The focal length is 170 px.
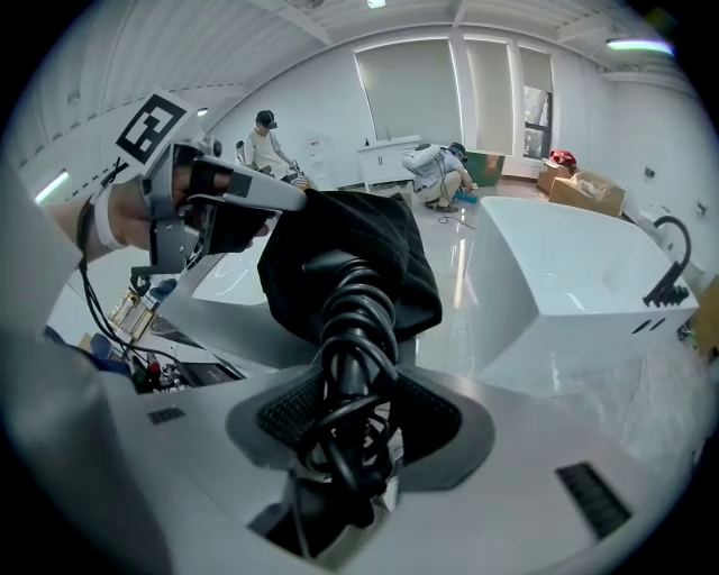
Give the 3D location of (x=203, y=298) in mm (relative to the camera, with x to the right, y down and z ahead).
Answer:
(-454, 46, 385)

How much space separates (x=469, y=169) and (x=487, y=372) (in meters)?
2.924

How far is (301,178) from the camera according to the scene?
10.551 feet

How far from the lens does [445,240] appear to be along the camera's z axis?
1479mm

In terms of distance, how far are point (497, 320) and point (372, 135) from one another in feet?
11.562

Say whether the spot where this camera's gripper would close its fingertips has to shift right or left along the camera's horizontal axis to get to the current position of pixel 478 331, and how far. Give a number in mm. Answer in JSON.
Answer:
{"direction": "right", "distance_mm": 645}

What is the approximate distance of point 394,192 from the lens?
260.4 centimetres

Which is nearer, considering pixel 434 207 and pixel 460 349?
pixel 460 349

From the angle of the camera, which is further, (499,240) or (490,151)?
(490,151)

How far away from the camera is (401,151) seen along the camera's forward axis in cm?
225.5

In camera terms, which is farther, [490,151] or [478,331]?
[490,151]

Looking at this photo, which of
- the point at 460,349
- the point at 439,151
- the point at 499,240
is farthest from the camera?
the point at 439,151

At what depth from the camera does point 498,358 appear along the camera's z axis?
0.503m

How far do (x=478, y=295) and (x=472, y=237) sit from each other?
2.871 ft

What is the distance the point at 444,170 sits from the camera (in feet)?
4.956

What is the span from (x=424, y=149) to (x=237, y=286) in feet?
6.471

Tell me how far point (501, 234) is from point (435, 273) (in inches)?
28.76

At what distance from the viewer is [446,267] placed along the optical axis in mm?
1250

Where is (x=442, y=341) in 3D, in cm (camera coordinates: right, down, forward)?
(47.4, 34.5, 89.0)

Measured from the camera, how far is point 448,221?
169.6cm

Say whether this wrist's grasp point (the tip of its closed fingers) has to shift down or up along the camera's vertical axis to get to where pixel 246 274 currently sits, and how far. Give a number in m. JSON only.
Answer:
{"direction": "up", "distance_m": 0.076}

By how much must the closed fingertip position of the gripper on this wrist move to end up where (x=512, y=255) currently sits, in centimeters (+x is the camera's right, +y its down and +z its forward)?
(51.5, -14.3, 33.8)

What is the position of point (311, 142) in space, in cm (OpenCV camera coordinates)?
(-93.2, -270.9, 262.5)

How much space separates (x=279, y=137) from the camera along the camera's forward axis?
2.700 meters

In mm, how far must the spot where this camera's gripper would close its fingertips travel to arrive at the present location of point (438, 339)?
965

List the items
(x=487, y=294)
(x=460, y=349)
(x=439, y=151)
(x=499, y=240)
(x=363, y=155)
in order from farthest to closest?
1. (x=363, y=155)
2. (x=439, y=151)
3. (x=460, y=349)
4. (x=487, y=294)
5. (x=499, y=240)

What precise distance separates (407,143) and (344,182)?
5.209 feet
